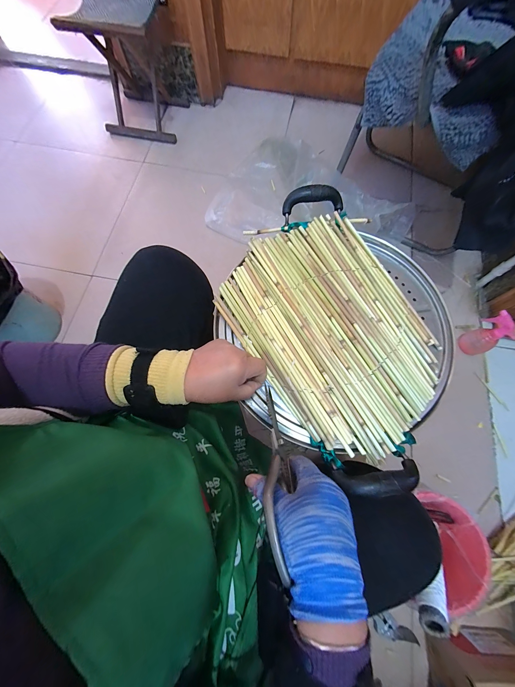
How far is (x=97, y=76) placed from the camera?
1.383 metres

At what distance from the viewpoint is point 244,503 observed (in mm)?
319

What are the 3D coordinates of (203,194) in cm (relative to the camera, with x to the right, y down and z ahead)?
(-23.2, -64.9, 109.6)

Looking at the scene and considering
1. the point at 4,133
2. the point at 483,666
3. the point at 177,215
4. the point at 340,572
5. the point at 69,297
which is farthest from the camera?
the point at 4,133

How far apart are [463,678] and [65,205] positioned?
76.78 inches

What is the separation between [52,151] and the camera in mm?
1200

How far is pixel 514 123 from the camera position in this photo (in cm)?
51.2

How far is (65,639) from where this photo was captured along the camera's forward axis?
0.130 m

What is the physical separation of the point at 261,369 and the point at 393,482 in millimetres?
194

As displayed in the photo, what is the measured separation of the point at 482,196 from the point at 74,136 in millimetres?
1663

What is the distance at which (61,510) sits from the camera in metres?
0.156

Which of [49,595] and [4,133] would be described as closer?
[49,595]

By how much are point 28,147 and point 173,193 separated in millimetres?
748

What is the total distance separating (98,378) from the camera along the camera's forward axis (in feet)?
0.890

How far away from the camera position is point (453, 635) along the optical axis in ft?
1.753

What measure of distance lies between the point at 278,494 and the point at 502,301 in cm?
106.4

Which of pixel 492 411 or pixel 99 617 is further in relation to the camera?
pixel 492 411

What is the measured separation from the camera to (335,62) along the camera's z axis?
115.5 cm

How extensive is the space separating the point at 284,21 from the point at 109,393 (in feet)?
5.494

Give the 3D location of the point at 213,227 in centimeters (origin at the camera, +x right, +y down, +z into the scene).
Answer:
(-17.3, -46.6, 101.2)

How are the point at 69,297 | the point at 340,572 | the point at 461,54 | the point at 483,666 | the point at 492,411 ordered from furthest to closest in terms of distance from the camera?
the point at 69,297 > the point at 492,411 > the point at 461,54 > the point at 483,666 > the point at 340,572

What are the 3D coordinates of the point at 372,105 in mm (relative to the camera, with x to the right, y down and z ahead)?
(315, -641, 674)
